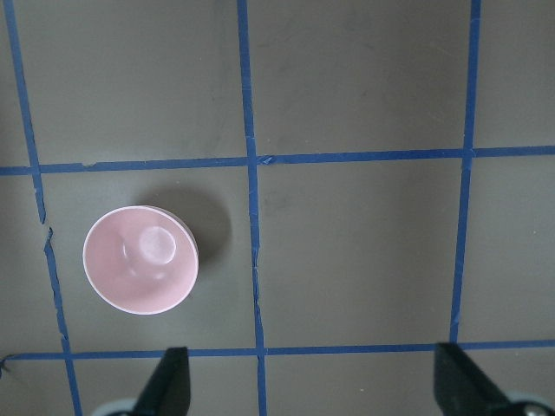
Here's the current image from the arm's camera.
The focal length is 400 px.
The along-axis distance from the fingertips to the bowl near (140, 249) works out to 30.1 centimetres.
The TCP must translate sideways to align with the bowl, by 17.5 centimetres left.
